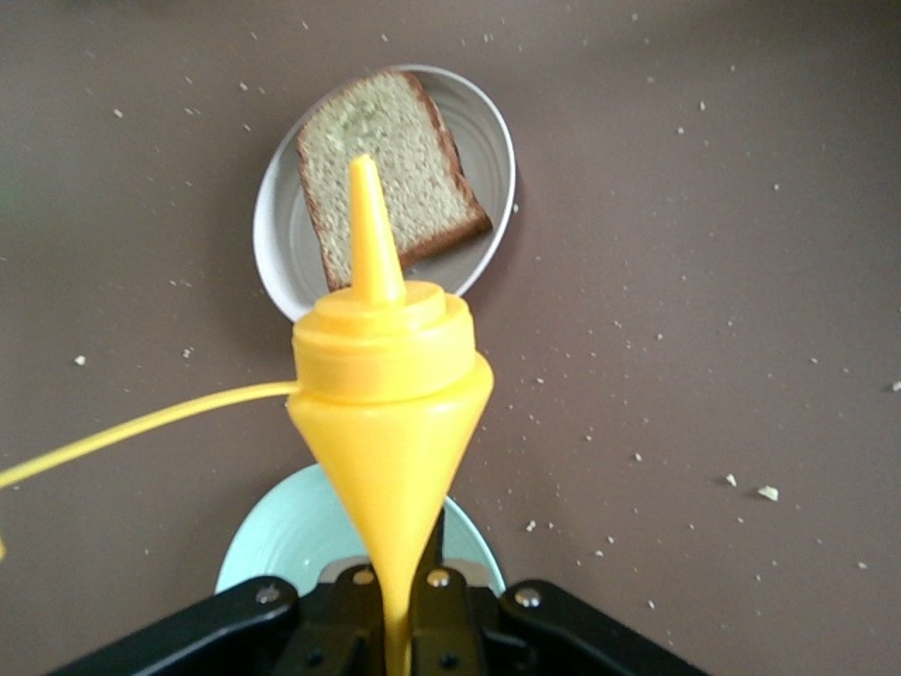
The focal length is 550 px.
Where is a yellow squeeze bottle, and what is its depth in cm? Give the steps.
Location: (386, 407)
Endpoints: (296, 392), (468, 442)
Size in pixels = √((468 − 296)² + (442 − 392)²) = 179 px
Actual size ≈ 3.8 cm
Depth = focal length × actual size ÷ size in pixels = 550 × 3.8 ÷ 179 = 11.7 cm
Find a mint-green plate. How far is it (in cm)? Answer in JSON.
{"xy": [299, 531], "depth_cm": 35.2}
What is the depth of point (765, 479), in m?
0.271
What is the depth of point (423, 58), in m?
0.410
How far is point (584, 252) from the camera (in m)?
0.331
